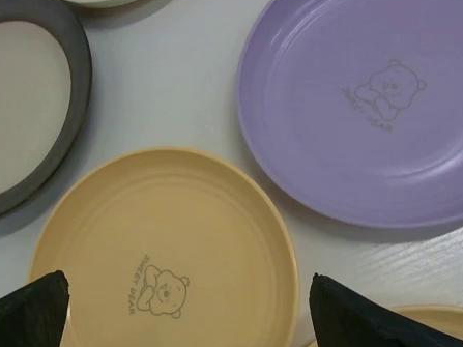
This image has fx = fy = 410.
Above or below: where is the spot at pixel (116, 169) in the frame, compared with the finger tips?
Above.
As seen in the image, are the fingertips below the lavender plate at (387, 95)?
Yes.
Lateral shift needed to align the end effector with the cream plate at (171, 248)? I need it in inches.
0.8 left
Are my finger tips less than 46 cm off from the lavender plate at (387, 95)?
Yes.
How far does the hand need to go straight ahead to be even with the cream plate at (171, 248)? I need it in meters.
0.099
